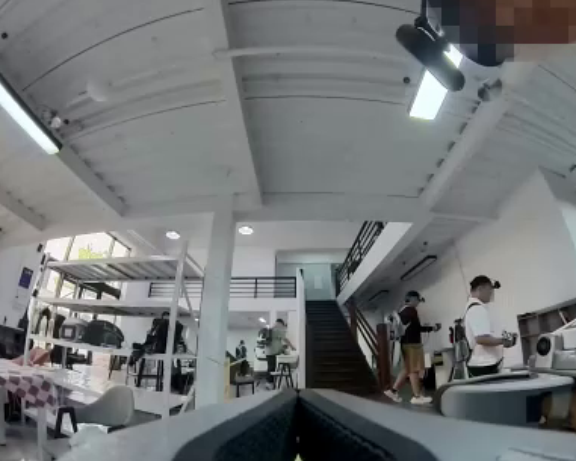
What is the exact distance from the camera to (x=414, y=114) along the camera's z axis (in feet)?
4.871

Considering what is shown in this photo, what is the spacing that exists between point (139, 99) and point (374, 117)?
209.9 cm

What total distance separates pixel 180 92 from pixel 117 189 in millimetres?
1799

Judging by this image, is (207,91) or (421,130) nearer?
(207,91)

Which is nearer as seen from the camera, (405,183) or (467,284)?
(405,183)

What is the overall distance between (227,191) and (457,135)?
8.958 feet

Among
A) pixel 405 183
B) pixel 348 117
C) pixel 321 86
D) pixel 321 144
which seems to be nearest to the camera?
pixel 321 86

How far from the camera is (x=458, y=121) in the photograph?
191.5 centimetres

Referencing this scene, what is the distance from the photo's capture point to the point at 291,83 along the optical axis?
1.802 metres

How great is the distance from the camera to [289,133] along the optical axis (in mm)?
2247

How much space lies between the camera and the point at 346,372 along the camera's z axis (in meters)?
4.066

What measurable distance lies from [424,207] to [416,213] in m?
0.159

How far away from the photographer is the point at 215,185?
2.863m

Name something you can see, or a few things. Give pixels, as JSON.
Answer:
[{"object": "dark staircase", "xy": [325, 343]}]

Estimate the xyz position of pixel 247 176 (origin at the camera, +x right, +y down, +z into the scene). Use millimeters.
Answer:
(-435, -591, 2471)

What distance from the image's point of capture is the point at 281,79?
1767 mm

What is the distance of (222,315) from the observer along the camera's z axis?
2.214 m

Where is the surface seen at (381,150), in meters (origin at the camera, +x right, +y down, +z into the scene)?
(0.989, -0.890, 2.364)
